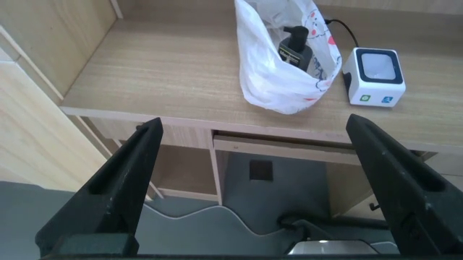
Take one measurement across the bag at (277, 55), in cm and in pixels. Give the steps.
Physical size ≈ 19.1 cm
Edges: (240, 58), (338, 51)
Size in the image = √((338 - 240)² + (58 - 51)²) = 98 px
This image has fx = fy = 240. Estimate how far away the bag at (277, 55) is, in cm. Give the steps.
Distance from the camera = focal length · physical size / size in the image = 240 · 19.1 / 98 = 46.8 cm
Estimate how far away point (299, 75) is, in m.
0.410
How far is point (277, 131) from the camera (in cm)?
48.5
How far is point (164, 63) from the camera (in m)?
0.574
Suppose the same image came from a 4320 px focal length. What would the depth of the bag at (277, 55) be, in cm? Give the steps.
Distance from the camera = focal length · physical size / size in the image = 4320 · 19.1 / 98 = 842.0 cm
